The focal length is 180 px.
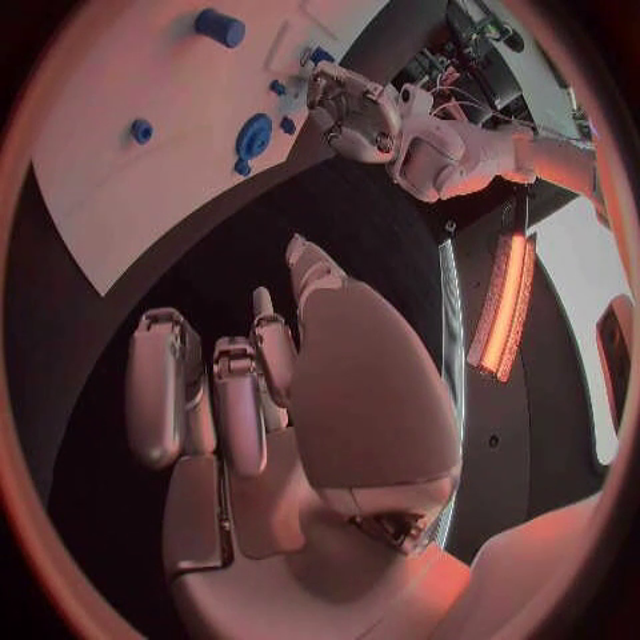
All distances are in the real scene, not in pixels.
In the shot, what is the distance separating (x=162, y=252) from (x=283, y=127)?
24.5 centimetres

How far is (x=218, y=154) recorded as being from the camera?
0.169 m

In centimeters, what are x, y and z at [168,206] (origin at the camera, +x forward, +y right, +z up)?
(15.3, -17.3, 10.8)

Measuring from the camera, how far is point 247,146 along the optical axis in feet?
0.620

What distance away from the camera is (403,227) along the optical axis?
149.7 centimetres

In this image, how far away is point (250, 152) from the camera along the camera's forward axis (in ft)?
0.655

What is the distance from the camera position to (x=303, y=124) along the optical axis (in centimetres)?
27.8

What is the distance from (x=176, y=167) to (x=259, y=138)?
4.52 inches

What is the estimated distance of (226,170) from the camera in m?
0.206

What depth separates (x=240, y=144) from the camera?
18.1 cm

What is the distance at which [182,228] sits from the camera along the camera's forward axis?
8.43 inches

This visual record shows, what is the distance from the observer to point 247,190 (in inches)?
12.32

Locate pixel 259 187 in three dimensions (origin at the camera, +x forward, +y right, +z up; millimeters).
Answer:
(345, -124, 235)

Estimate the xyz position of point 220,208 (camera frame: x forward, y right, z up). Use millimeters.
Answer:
(277, -172, 163)
